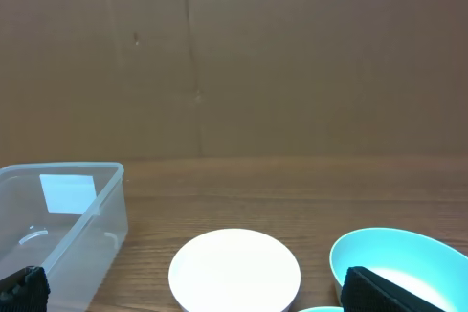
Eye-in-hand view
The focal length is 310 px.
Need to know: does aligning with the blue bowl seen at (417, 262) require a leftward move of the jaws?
no
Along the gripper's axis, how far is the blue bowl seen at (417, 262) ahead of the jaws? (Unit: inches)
6.7 inches ahead.
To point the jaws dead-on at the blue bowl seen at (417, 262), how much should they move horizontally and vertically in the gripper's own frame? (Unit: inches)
It's 8.8 inches right and 5.4 inches down.
